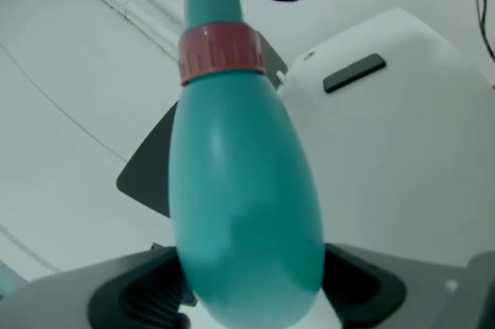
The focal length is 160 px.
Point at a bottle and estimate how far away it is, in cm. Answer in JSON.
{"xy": [244, 210], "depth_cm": 5.0}
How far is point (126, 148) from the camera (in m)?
0.499
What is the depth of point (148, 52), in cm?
57.3
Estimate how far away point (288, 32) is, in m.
0.654
